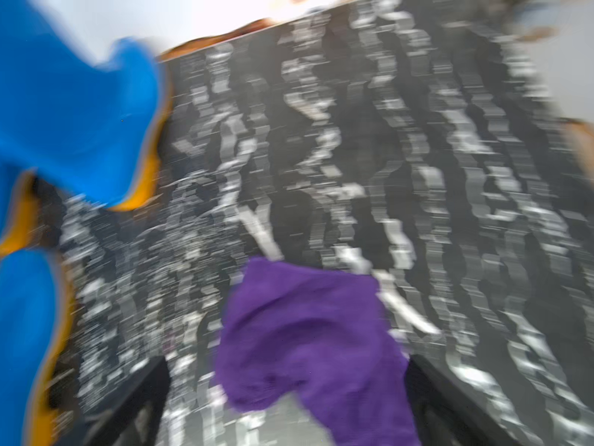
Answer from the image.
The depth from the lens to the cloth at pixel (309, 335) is 22 cm.
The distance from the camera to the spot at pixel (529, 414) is 22 cm.
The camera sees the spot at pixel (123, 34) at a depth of 38 cm.
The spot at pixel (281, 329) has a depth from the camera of 24 cm.
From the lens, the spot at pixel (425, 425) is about 8 cm away.
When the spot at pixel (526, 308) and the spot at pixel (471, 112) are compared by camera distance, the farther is the spot at pixel (471, 112).
